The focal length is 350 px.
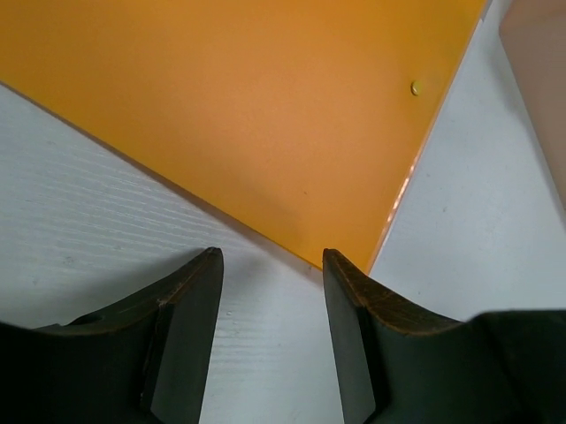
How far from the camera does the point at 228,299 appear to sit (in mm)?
159

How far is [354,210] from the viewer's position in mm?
195

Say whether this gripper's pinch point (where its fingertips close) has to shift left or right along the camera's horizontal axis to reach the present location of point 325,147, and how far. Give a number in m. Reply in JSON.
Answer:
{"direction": "right", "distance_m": 0.026}

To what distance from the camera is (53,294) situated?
0.388ft

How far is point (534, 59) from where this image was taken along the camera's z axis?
270mm

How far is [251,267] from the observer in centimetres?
16.4

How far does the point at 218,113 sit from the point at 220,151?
0.051 feet

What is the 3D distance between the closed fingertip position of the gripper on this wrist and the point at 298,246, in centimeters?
2.9

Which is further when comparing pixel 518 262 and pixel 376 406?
pixel 518 262

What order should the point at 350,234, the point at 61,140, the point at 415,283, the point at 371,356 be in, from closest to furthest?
the point at 371,356 < the point at 61,140 < the point at 350,234 < the point at 415,283

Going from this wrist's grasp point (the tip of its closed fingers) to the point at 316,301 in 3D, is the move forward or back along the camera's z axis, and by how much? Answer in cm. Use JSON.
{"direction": "forward", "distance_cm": 4.1}

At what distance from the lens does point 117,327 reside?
2.55 inches

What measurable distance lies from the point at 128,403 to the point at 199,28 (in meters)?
0.13

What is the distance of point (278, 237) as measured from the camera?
0.552 feet

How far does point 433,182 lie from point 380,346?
0.20 metres

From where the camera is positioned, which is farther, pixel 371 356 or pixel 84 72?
pixel 84 72

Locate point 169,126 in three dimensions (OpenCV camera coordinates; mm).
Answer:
(-45, -35, 133)

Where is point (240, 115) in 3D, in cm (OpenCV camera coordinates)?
(-2.0, -4.4, 15.0)

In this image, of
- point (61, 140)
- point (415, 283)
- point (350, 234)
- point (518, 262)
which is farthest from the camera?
point (518, 262)

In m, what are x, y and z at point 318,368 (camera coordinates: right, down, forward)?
(0.019, 0.088, 0.199)

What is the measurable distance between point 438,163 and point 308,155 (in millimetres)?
117

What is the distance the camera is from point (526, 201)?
1.111 ft

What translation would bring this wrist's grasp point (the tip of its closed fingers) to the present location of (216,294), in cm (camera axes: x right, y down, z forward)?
(-2.1, 1.4, -1.4)

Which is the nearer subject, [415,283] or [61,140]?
[61,140]

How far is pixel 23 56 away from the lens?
0.10 m

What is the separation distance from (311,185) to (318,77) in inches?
2.10

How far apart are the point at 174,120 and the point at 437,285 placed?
8.76 inches
